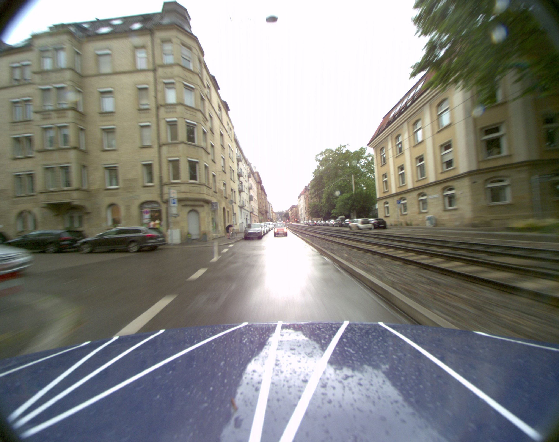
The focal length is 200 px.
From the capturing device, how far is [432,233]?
12328 millimetres

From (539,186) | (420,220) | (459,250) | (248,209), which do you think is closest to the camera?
(459,250)

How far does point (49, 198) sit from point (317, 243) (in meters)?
21.2

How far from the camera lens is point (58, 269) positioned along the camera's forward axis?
749cm

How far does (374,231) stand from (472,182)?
914 cm

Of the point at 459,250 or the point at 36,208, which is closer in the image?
the point at 459,250

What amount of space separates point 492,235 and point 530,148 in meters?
9.65

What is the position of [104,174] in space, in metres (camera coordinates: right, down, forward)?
(-14.74, -4.07, 16.43)

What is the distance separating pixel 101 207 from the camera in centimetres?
1633

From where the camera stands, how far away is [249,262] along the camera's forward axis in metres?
8.44

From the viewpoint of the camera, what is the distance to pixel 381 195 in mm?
30796

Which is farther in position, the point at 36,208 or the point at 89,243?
the point at 36,208

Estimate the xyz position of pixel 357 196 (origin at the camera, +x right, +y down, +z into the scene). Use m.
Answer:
(15.31, -5.39, 38.96)

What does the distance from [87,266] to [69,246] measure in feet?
20.4

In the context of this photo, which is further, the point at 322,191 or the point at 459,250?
the point at 322,191

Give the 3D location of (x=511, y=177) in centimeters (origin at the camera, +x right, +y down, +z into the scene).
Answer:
(1775, -350, 1508)

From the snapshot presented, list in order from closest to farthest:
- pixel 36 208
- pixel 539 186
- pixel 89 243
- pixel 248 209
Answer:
pixel 89 243 → pixel 539 186 → pixel 36 208 → pixel 248 209

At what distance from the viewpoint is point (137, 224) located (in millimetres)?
16171

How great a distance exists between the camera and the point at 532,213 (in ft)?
47.2

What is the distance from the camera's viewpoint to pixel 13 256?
6081mm

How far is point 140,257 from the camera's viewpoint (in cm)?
1008

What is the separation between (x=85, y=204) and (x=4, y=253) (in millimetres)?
12533

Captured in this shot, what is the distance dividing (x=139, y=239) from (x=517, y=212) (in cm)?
2631
